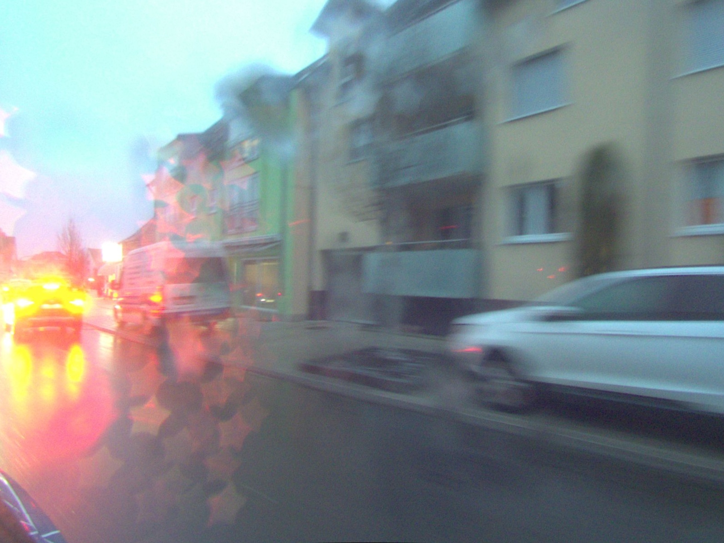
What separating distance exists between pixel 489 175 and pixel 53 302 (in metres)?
12.8

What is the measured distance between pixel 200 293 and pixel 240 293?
44.3 inches

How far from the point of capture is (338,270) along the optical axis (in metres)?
16.1

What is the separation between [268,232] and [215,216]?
515cm

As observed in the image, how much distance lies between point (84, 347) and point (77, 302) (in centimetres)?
329

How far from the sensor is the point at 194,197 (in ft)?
74.9

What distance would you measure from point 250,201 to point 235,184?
1579 millimetres

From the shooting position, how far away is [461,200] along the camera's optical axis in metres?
13.0

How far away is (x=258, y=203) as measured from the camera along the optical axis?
55.9 ft

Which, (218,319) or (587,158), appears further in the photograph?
(218,319)

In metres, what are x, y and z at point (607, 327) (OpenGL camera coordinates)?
(2.44, -0.54, -4.45)

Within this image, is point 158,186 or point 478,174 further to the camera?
point 158,186

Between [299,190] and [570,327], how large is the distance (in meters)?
12.2

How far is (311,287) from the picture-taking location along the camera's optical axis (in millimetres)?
15594

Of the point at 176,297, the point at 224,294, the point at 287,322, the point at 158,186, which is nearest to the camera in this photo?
the point at 176,297

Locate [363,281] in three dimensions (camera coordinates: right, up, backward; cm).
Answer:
(3, -30, -1436)

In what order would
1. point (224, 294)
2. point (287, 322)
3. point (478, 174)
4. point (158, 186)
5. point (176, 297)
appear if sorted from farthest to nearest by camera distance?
1. point (158, 186)
2. point (287, 322)
3. point (224, 294)
4. point (176, 297)
5. point (478, 174)

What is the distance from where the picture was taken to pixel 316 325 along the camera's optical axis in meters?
14.6

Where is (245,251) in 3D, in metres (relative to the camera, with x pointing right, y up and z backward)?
(-4.57, 0.77, -17.86)

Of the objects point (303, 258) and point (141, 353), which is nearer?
point (141, 353)

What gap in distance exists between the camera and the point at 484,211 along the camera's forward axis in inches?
421

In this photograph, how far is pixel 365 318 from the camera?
14.2m

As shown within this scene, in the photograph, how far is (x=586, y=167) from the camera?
8243 millimetres
